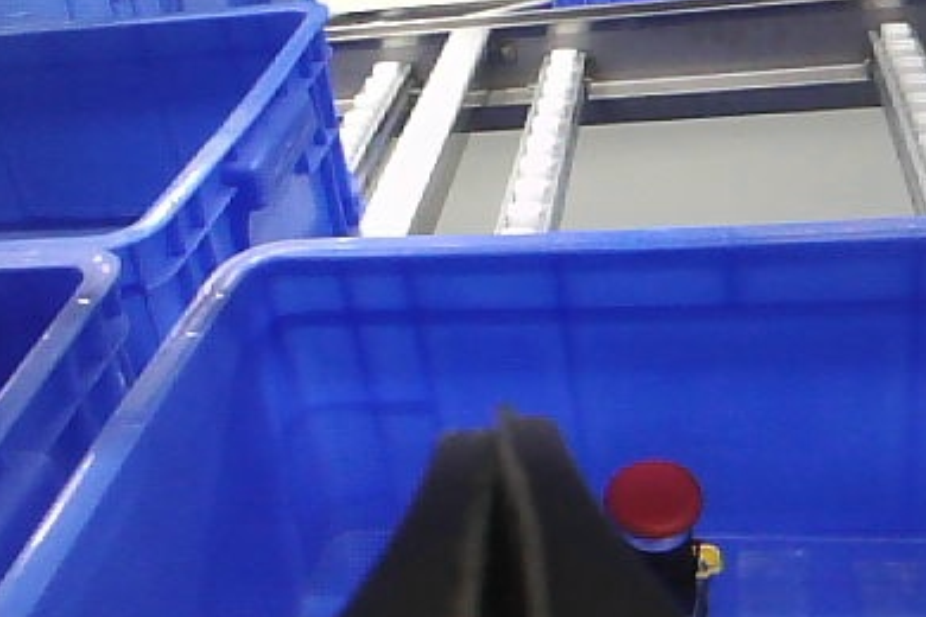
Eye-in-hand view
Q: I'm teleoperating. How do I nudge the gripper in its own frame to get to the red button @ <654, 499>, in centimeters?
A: Measured from the fingertips in the gripper's own frame, the red button @ <654, 499> lies 6.6 centimeters right, 20.5 centimeters down and 29.5 centimeters forward.
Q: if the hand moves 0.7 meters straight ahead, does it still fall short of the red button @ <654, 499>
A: No
